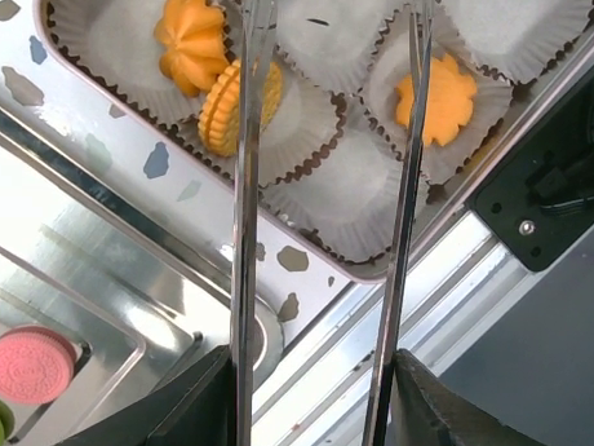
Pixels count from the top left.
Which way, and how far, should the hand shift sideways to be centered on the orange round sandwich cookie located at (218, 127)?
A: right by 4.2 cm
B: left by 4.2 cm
B: left by 4.2 cm
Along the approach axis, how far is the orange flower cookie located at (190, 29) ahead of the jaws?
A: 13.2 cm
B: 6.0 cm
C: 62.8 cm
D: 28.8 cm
A: 13.2 cm
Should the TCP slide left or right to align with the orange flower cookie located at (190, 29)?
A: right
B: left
B: left
